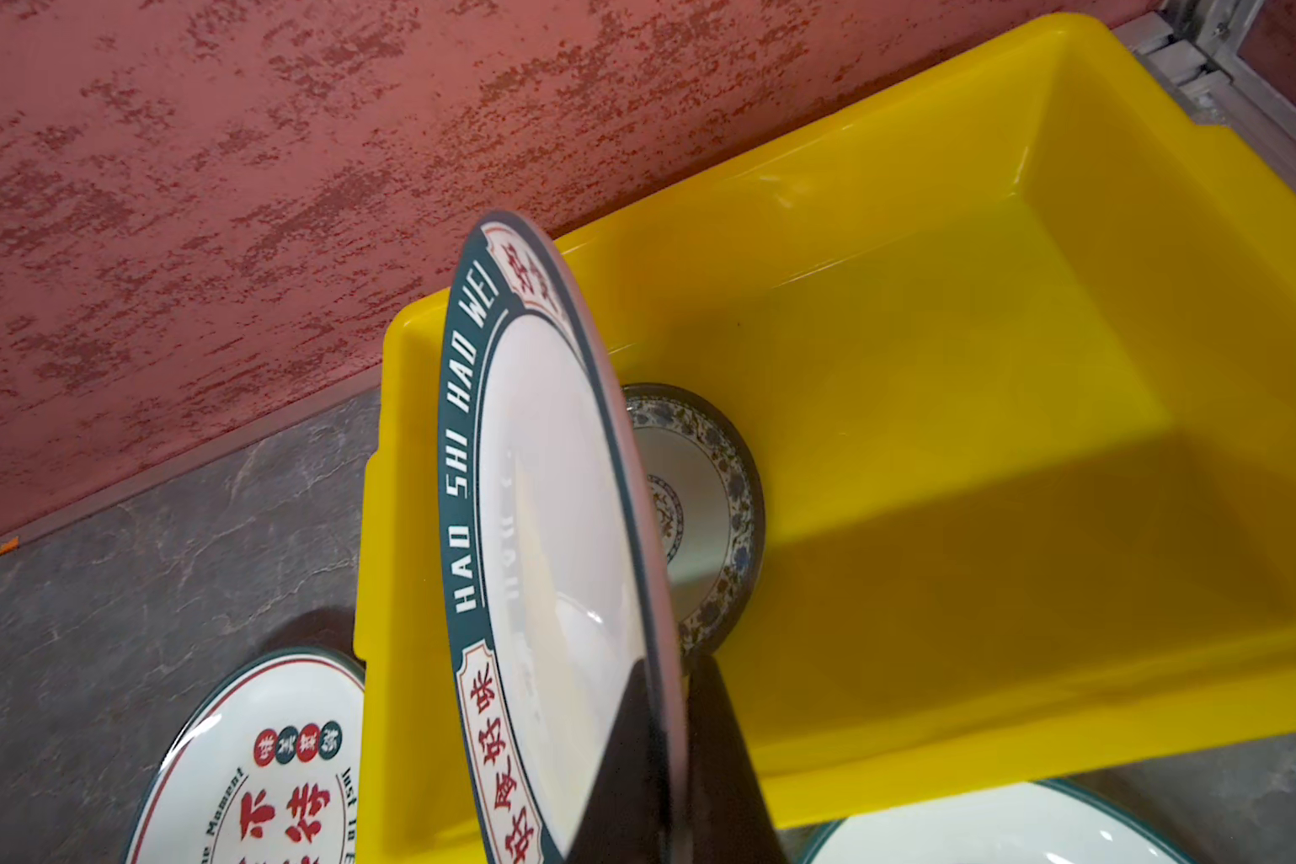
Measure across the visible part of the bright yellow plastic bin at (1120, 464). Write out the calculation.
Physical span ≈ 24.3 cm
Opposite edges: (921, 74), (1174, 751)
Span in pixels = √((1174 - 921)² + (751 - 74)²) = 723 px
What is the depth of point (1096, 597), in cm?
23.5
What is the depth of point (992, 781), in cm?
15.6
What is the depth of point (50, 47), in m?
0.244
